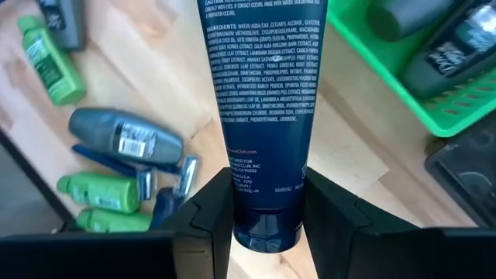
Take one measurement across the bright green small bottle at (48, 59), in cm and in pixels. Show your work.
True size ≈ 3.4 cm
Opposite edges: (34, 67), (63, 52)
Size in pixels = √((63 - 34)² + (67 - 52)²) = 33 px
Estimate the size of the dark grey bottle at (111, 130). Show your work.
True size ≈ 11.3 cm
Opposite edges: (71, 117), (182, 154)
Size in pixels = √((182 - 71)² + (154 - 117)²) = 117 px
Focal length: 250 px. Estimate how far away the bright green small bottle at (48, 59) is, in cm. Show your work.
Depth = focal length × true size / size in pixels = 250 × 3.4 / 33 = 25.8 cm
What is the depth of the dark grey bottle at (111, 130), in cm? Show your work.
Depth = focal length × true size / size in pixels = 250 × 11.3 / 117 = 24.1 cm
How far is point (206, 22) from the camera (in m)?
0.075
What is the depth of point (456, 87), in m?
0.176
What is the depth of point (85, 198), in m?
0.273
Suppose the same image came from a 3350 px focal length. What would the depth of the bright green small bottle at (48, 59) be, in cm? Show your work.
Depth = focal length × true size / size in pixels = 3350 × 3.4 / 33 = 345.2 cm
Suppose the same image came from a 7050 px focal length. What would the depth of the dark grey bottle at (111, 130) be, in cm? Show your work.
Depth = focal length × true size / size in pixels = 7050 × 11.3 / 117 = 680.9 cm
